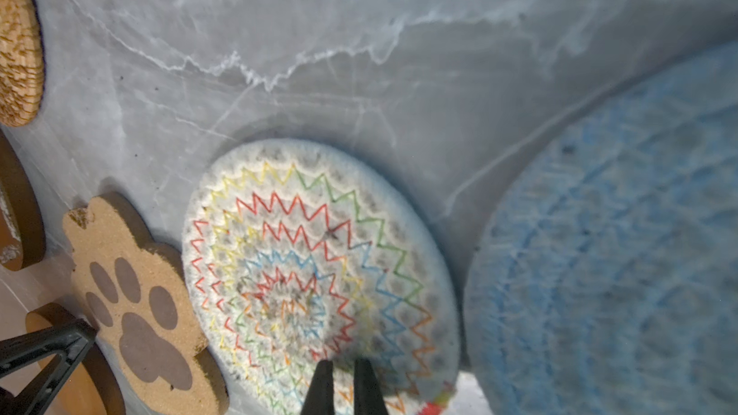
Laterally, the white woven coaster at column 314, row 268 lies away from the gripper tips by 0.3 in to the left.
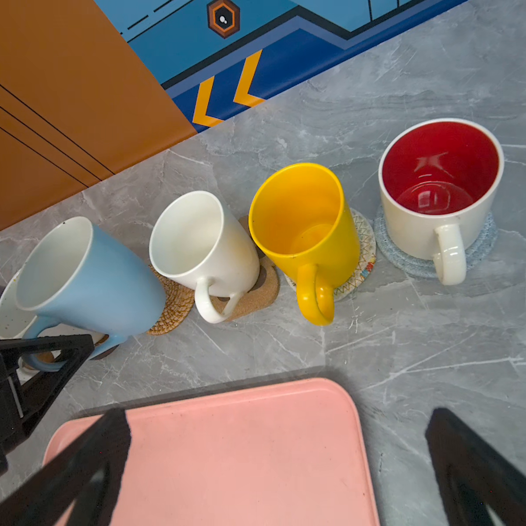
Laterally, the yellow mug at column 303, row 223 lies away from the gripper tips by 1.0 in to the right.
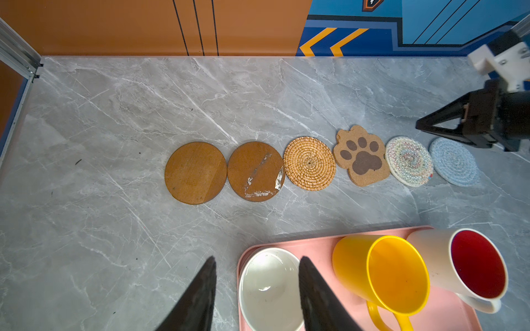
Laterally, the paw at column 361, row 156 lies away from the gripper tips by 8.5 in to the right.
